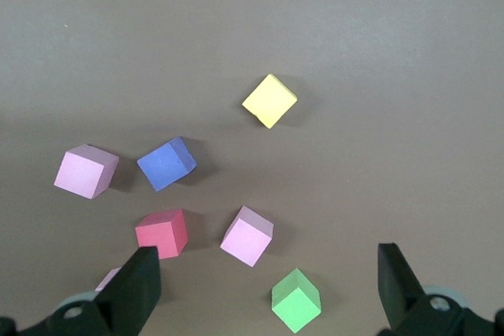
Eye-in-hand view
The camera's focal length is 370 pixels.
Does the pink cube @ (x=248, y=236) have a width below 10 cm? Write 1 for yes and 0 for no.
Answer:
1
The pink block @ (x=87, y=167) is where the pink cube @ (x=248, y=236) has to end up. Which way does it move, left or right?
Answer:
left
To reach the pink cube @ (x=248, y=236) in this image, which way should the pink block @ (x=87, y=167) go vertically?
Answer:
down
